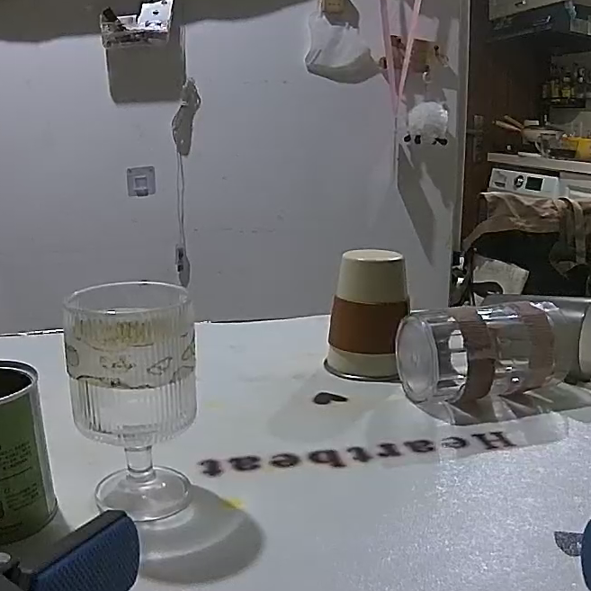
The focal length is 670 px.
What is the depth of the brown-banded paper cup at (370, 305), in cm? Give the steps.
True size ≈ 11.0 cm
Endpoints: (357, 377), (381, 250)
Size in the image = √((381 − 357)² + (377 − 250)²) = 129 px
Depth = focal length × true size ÷ size in the image = 670 × 11.0 ÷ 129 = 57.1 cm
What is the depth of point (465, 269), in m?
1.47
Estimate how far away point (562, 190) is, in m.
2.78
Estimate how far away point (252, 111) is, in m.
1.23
